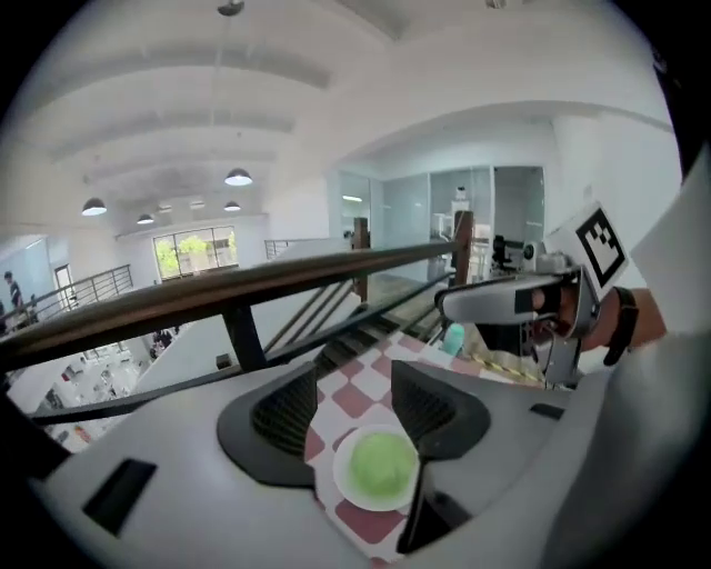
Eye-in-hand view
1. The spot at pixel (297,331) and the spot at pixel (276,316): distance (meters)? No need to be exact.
They're about 0.3 metres apart.
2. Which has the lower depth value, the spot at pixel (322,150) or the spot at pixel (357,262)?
Closer: the spot at pixel (357,262)
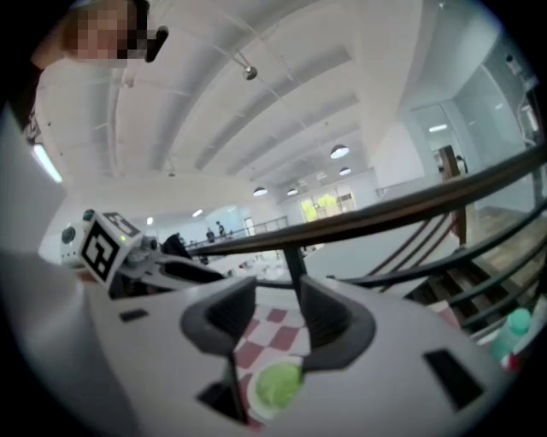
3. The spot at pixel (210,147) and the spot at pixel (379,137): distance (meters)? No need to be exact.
They're about 5.3 metres apart.
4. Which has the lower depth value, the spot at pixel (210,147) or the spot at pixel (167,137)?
Closer: the spot at pixel (167,137)
